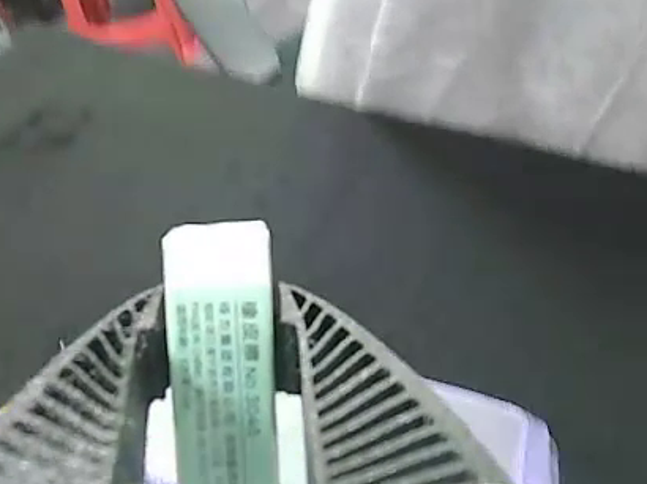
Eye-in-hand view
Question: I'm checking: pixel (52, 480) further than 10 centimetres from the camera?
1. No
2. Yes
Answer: 1

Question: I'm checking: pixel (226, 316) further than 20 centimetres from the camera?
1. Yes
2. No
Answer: 2

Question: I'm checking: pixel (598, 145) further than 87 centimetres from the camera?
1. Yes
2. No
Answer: 2

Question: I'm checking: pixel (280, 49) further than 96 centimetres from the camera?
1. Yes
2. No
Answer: 2

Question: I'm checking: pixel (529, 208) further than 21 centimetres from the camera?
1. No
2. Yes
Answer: 2

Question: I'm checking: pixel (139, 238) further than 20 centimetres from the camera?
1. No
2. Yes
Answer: 2

